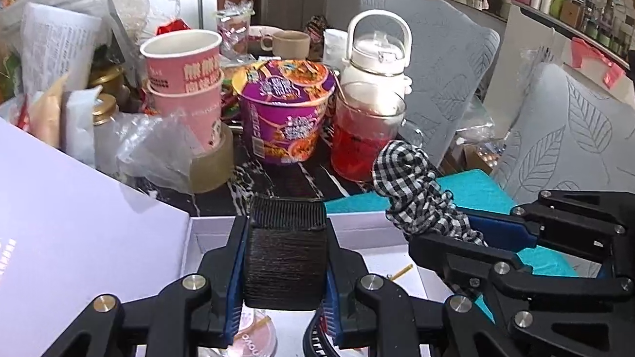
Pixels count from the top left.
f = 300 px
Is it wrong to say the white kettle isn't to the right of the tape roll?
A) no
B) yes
B

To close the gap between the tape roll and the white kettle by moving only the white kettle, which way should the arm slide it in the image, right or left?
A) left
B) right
A

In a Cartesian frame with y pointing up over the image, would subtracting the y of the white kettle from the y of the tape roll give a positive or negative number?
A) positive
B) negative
B

